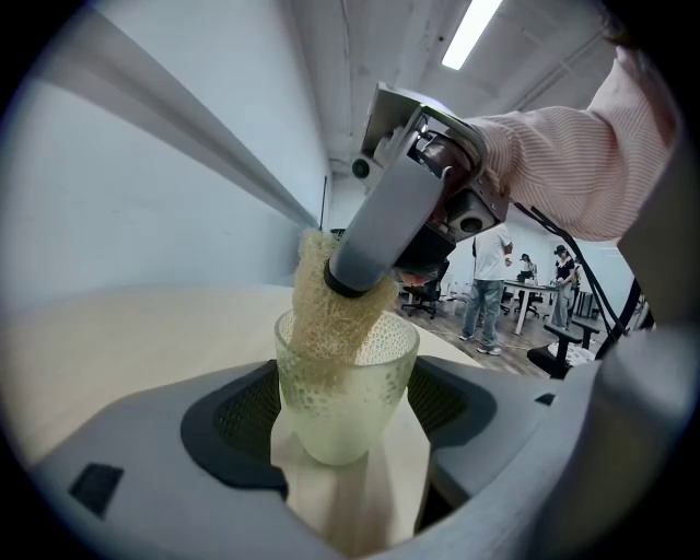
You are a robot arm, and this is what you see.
| the spot at pixel 339,214 depth estimate | 3978 millimeters |
| estimated 3D distance, the spot at pixel 264,305 to the spot at pixel 259,331 | 151 millimeters |
| the spot at pixel 231,314 z-depth | 298 millimeters |
| further back: the spot at pixel 264,305 or the spot at pixel 458,296 | The spot at pixel 458,296 |
